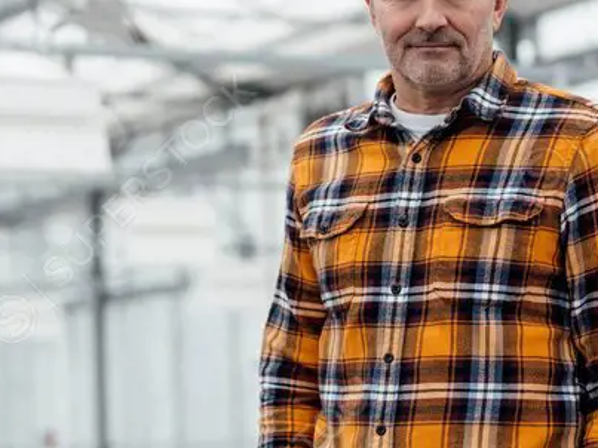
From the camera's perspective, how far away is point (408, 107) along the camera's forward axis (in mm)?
1954

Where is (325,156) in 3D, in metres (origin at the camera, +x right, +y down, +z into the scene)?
(0.03, -0.07, 2.02)

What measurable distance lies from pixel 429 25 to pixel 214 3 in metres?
11.4

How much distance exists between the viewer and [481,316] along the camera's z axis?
6.03 ft

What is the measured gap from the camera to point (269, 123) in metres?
15.3

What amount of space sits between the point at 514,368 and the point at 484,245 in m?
0.13

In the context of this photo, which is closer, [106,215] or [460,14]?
[460,14]

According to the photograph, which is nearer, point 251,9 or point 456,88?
point 456,88

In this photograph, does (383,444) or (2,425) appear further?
(2,425)

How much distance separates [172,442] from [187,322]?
109cm

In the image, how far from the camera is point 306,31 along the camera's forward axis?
1370 cm

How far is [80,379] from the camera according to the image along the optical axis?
1848 cm

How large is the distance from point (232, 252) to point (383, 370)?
1363 centimetres

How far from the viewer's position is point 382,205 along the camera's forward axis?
192 cm

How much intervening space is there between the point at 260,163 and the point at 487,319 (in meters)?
13.7

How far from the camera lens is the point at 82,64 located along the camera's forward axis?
15.5 m

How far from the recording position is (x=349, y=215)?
1942 mm

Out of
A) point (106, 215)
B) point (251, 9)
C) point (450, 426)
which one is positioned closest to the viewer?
point (450, 426)

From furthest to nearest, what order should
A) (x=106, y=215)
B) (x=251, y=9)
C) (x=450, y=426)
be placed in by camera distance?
(x=106, y=215)
(x=251, y=9)
(x=450, y=426)

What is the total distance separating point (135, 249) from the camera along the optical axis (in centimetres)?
1041

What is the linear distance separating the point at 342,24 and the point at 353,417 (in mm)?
11142

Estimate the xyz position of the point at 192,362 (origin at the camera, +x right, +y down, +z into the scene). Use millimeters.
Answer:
(-957, 1243, 16344)

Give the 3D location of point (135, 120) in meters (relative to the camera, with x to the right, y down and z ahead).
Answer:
(-1.48, -0.93, 16.53)
